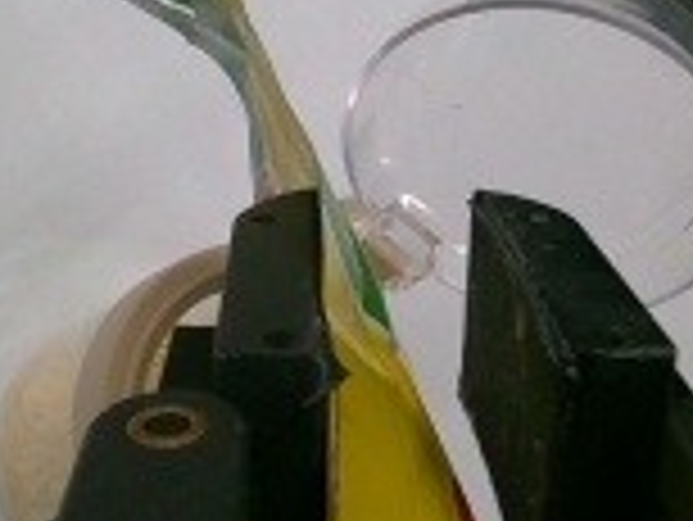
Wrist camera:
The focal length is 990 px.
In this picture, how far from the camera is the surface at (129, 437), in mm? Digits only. 72
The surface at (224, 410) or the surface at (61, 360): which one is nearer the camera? surface at (224, 410)
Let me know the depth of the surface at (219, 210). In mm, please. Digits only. 323
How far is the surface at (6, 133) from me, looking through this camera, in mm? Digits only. 290
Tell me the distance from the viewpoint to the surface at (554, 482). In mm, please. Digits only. 82
